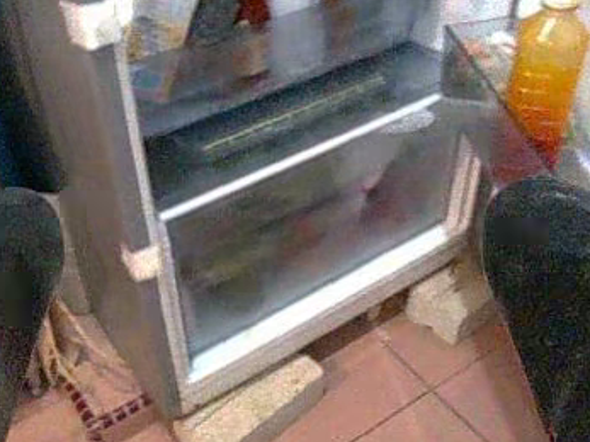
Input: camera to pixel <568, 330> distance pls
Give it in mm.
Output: 81 millimetres
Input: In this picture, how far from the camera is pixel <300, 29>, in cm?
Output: 84.7 centimetres
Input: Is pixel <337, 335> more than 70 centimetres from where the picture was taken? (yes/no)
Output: yes
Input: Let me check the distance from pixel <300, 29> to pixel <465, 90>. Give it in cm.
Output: 21.0 centimetres
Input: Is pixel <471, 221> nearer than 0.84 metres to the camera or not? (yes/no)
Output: no
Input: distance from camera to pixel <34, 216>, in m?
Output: 0.092 metres
